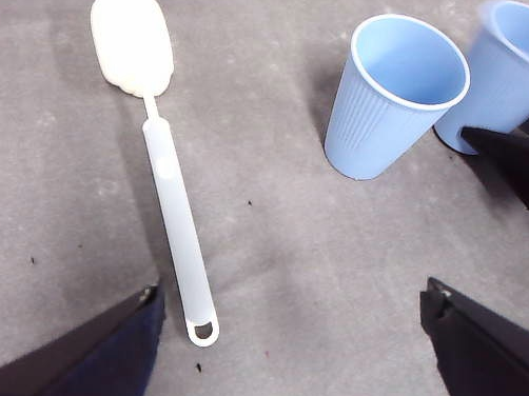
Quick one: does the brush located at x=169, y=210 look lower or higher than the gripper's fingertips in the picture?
higher

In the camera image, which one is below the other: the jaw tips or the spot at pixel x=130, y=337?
the spot at pixel x=130, y=337

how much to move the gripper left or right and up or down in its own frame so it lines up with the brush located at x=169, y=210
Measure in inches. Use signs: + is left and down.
3.3, 1.9

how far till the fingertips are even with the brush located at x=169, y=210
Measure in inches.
7.3

